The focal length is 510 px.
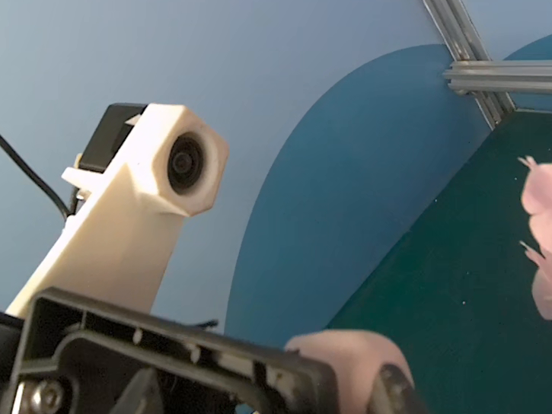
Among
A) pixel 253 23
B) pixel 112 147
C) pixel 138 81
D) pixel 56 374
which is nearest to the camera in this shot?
pixel 56 374

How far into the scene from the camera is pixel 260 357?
105mm

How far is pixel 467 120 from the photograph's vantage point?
793 mm

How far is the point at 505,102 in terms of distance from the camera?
0.76 metres

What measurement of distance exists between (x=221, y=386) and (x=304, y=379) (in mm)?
18

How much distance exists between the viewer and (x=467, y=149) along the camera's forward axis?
80.5 cm

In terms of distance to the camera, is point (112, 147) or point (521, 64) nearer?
point (112, 147)

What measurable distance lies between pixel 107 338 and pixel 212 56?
52.9cm

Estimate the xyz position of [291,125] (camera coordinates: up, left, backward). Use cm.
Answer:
(10.5, -2.0, -67.7)

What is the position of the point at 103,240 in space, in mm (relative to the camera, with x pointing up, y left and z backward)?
(-8, 53, -160)

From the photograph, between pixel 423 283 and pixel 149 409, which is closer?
pixel 149 409

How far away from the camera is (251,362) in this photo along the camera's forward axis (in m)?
0.11

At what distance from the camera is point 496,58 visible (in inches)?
29.67

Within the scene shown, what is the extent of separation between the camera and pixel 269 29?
0.64 m

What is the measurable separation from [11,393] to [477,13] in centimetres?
76.1

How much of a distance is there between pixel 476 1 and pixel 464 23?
0.130 ft

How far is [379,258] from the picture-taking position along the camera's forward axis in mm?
768

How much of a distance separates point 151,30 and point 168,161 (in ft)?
1.50

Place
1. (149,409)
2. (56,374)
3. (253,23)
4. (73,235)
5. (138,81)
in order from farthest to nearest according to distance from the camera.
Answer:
1. (253,23)
2. (138,81)
3. (73,235)
4. (56,374)
5. (149,409)

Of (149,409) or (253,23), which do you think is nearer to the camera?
(149,409)

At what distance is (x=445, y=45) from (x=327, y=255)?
1.128 ft

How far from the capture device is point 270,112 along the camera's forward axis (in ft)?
2.17

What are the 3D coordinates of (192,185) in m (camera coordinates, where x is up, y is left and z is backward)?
(0.008, 0.028, -0.173)
